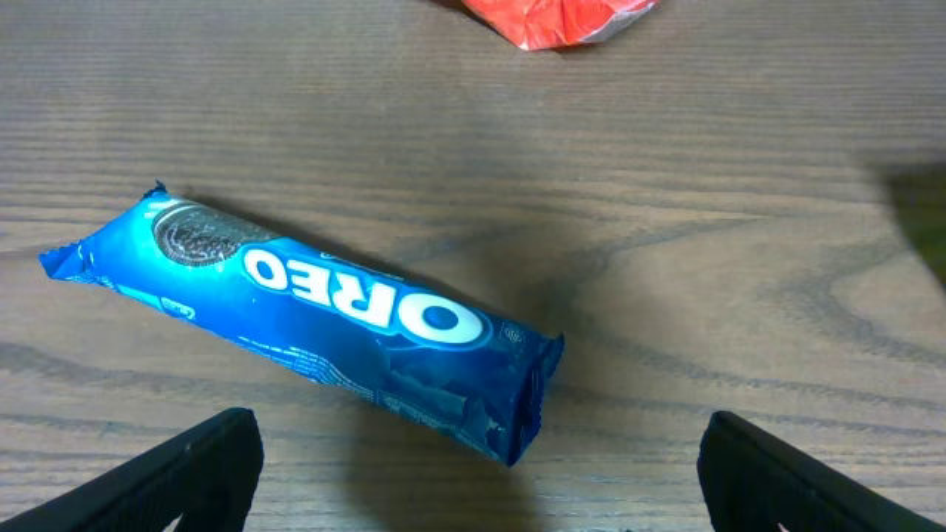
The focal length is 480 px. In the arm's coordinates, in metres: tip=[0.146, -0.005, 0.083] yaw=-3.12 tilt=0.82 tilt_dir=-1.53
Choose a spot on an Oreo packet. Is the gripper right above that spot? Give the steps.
Oreo packet: at (445, 362)
Going straight down, the gripper lands at: (474, 441)
Gap right in the image ~ -0.009 m
Gap up in the image ~ 0.024 m
Image right, in the arm's axes = (cos(yaw), sin(yaw)) = (cos(-3.12), sin(-3.12)) = (-1.000, -0.022)
Image up, in the arm's axes = (-sin(yaw), cos(yaw)) = (0.022, -1.000)
Move = gap right * image right + gap up * image up = -0.009 * (-1.000, -0.022) + 0.024 * (0.022, -1.000) = (0.010, -0.024) m
Goal = tip + move = (0.146, -0.005) + (0.010, -0.024) = (0.156, -0.029) m
Length of the move = sqrt(0.010**2 + (-0.024)**2) = 0.026 m
Lined up (within 0.02 m)? 0.026 >= 0.02, so no
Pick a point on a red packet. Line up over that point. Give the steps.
Red packet: at (540, 34)
Going straight down, the gripper lands at: (474, 441)
Gap right in the image ~ 0.030 m
Gap up in the image ~ 0.193 m
Image right, in the arm's axes = (cos(yaw), sin(yaw)) = (cos(-3.12), sin(-3.12)) = (-1.000, -0.022)
Image up, in the arm's axes = (-sin(yaw), cos(yaw)) = (0.022, -1.000)
Move = gap right * image right + gap up * image up = 0.030 * (-1.000, -0.022) + 0.193 * (0.022, -1.000) = (-0.026, -0.194) m
Goal = tip + move = (0.146, -0.005) + (-0.026, -0.194) = (0.120, -0.199) m
Length of the move = sqrt((-0.026)**2 + (-0.194)**2) = 0.196 m
Lined up before moving (within 0.02 m)? 0.196 >= 0.02, so no
